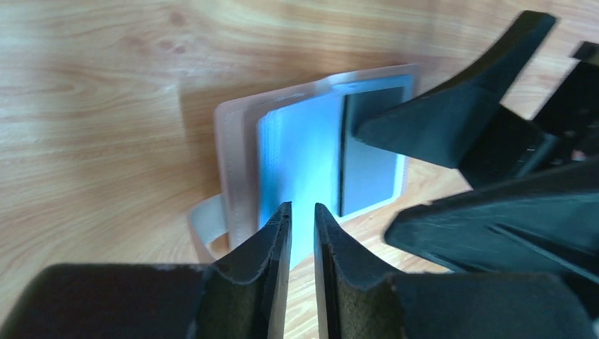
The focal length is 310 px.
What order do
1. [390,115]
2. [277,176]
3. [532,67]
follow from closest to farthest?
[277,176]
[390,115]
[532,67]

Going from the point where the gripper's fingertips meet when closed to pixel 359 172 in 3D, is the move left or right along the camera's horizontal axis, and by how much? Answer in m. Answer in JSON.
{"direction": "right", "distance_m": 0.038}

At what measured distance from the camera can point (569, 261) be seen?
10.8cm

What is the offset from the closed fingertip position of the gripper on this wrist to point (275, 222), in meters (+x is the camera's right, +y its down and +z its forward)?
(-0.010, 0.001, -0.035)

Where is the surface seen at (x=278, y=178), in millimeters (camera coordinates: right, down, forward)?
(-14, 3, 167)

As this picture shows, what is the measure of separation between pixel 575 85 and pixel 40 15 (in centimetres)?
23.6

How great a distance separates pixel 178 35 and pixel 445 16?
0.627 ft

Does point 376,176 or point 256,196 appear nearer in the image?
point 256,196

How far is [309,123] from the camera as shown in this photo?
172mm

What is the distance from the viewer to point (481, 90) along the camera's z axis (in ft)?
0.583

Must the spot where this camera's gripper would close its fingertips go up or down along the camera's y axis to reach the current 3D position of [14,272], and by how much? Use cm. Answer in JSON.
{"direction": "down", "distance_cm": 2.0}

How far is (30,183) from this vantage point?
4.26 inches

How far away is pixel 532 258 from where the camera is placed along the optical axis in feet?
0.382

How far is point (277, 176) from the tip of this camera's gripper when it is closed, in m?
0.026

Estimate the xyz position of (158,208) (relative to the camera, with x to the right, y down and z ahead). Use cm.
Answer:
(-6.8, 1.7, 14.0)

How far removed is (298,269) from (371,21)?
0.170 metres

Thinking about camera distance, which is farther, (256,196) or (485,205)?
(256,196)

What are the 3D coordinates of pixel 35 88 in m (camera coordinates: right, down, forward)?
(-0.090, -0.028, 0.101)

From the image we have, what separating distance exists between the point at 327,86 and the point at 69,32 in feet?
0.385

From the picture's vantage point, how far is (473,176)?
7.66 inches

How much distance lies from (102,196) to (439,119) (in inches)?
7.17

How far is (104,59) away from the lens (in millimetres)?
109

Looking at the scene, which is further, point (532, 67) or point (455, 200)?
point (532, 67)

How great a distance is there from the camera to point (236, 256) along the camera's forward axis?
0.082 meters

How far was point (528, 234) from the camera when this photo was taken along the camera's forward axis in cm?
11.0

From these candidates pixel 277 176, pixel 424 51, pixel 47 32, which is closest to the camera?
pixel 47 32

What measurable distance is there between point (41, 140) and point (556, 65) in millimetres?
531
